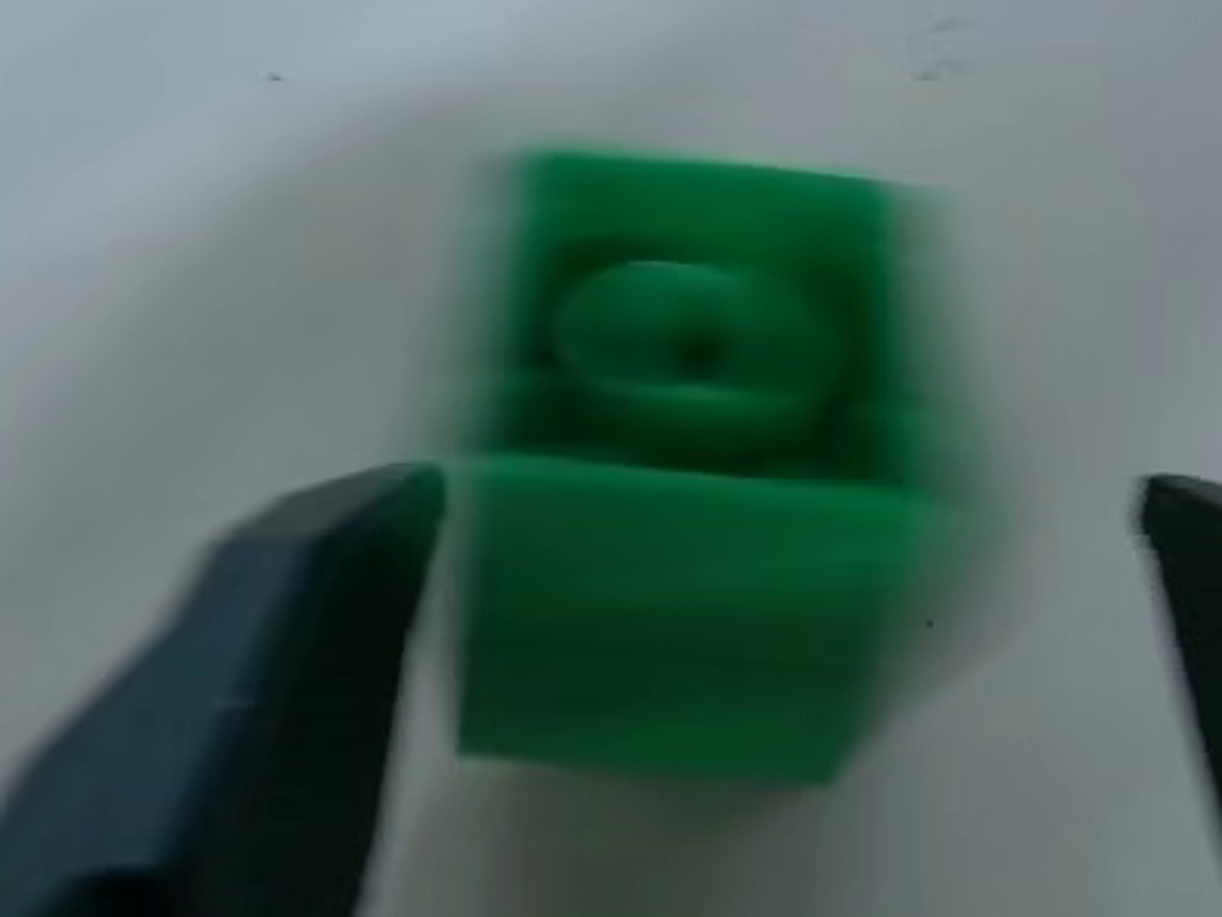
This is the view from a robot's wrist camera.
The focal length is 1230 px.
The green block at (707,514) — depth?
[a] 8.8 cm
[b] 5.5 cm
a

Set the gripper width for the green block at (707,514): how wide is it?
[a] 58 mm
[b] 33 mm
b

